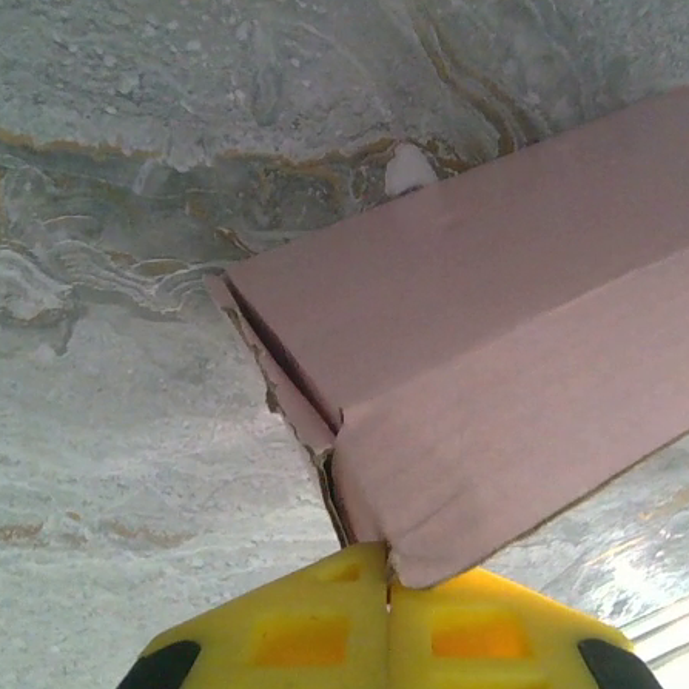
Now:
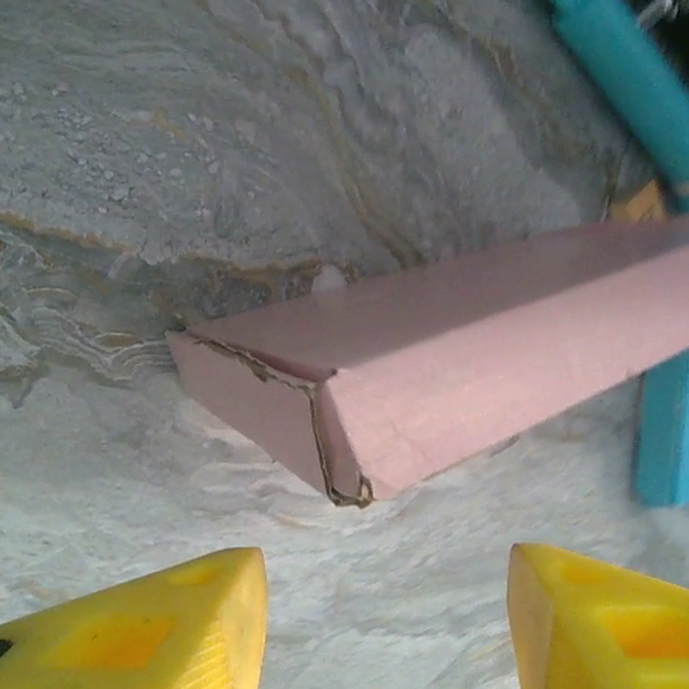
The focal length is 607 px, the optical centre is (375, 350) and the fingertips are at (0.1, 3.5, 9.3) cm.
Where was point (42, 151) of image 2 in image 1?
[21, 41]
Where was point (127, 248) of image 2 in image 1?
[150, 155]
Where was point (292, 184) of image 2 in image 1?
[347, 39]
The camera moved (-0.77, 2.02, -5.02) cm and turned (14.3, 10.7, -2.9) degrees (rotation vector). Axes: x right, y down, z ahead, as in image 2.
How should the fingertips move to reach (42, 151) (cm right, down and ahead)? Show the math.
In image 1: (21, 41)
Lens distortion: small
Without the rotation = (21, 41) rotated by (-14.3, -10.7, 2.9) degrees = (-91, 167)
Shift in x = -91 - 42 = -133 px
Pixels from centre = -91 - 375 = -466 px
Depth = (focal length * move right - pixels from centre * move ahead) / shift = (607 * (-0.77) - (-466) * (-5.02)) / (-133) = (-467.39 - 2339.32) / (-133) = -2806.71 / (-133) = 21.1 cm
Right of the camera = (x - centre x) * depth / focal length = (42 - 375) * 21.1 / 607 = -11.6 cm
Down from the camera = (y - centre y) * depth / focal length = (151 - 350) * 21.1 / 607 = -6.9 cm
From the fingertips = (right, down, depth) - fingertips = (-11.6, -6.9, 21.1) - (0.1, 3.5, 9.3) = (-11.7, -10.4, 11.8) cm
Is that point where the fingertips would close? no
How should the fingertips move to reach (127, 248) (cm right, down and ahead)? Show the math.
In image 1: (150, 155)
Lens distortion: small
Without the rotation = (150, 155) rotated by (-14.3, -10.7, 2.9) degrees = (33, 289)
Shift in x = 33 - 127 = -94 px
Pixels from centre = 33 - 375 = -342 px
Depth = (focal length * move right - pixels from centre * move ahead) / shift = (607 * (-0.77) - (-342) * (-5.02)) / (-94) = (-467.39 - 1716.84) / (-94) = -2184.23 / (-94) = 23.2 cm
Right of the camera = (x - centre x) * depth / focal length = (127 - 375) * 23.2 / 607 = -9.5 cm
Down from the camera = (y - centre y) * depth / focal length = (248 - 350) * 23.2 / 607 = -3.9 cm
From the fingertips = (right, down, depth) - fingertips = (-9.5, -3.9, 23.2) - (0.1, 3.5, 9.3) = (-9.6, -7.4, 13.9) cm
Is that point where the fingertips would close? no
